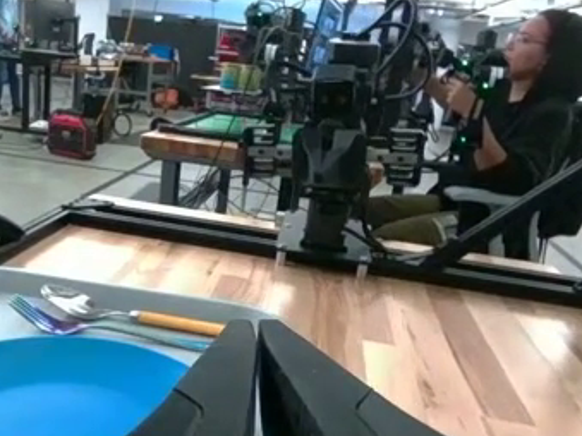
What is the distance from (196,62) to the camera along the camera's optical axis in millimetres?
5358

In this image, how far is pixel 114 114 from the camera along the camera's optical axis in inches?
220.68

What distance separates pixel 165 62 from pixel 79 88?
3.155ft

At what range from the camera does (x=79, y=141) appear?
5.249m

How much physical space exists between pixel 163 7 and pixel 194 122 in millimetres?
3650

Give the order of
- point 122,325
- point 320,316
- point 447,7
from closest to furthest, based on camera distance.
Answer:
1. point 122,325
2. point 320,316
3. point 447,7

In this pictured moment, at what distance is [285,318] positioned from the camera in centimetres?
59.2

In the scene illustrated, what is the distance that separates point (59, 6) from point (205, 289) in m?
5.536

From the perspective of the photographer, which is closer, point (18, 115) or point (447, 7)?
point (447, 7)

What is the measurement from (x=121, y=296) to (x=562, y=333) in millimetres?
498

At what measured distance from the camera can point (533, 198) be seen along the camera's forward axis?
0.744 m

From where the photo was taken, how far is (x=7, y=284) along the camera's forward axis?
52.0 cm

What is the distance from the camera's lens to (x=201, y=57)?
210.49 inches

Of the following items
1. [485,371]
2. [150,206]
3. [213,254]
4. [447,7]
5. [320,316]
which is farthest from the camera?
[447,7]

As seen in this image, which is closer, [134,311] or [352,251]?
[134,311]

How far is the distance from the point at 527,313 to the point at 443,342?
182mm

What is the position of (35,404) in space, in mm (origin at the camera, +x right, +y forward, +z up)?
(-183, 371, -134)

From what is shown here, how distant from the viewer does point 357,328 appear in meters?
0.598

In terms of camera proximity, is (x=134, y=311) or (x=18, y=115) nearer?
(x=134, y=311)

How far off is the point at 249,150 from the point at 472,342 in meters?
0.316

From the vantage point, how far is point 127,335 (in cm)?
49.2

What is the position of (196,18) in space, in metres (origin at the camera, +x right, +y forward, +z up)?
(-0.900, 5.263, 1.880)

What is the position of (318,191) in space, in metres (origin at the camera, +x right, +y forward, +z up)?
(0.034, 0.759, 0.035)
